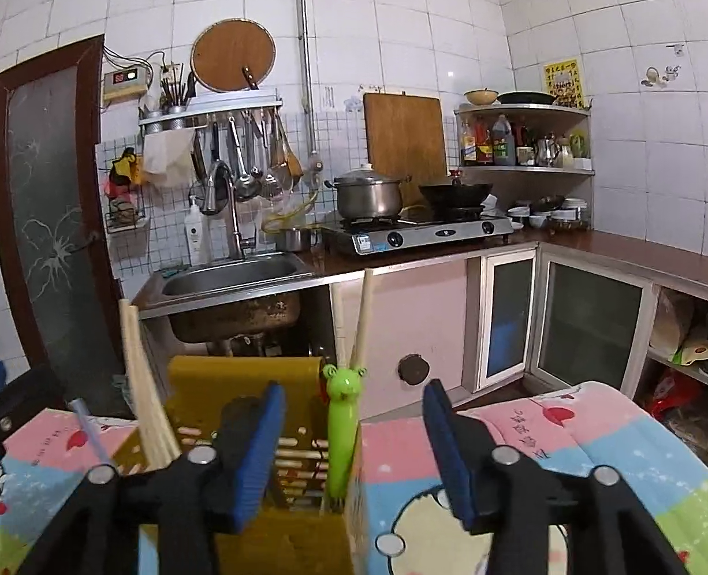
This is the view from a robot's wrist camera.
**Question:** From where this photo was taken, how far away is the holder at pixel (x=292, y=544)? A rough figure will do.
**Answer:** Roughly 0.14 m.

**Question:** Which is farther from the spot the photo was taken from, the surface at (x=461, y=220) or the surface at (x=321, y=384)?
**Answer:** The surface at (x=461, y=220) is further away.

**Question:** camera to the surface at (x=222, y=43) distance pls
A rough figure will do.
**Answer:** It's 1.19 m away.

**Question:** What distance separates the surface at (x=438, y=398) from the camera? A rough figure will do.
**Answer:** Around 0.10 m.

